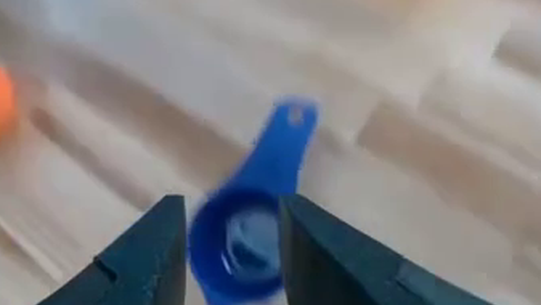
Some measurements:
Q: Estimate depth: the spot at pixel (292,40). Answer in centimeters. Round it. Tell me briefly.
A: Around 39 cm.
Q: distance camera the spot at pixel (95,209)
Answer in centimeters. Round it. Tell me briefly.
A: Roughly 41 cm.
Q: Depth to the spot at pixel (191,294), please. Answer in centimeters. Round it. Tell me briefly.
A: Close to 38 cm.
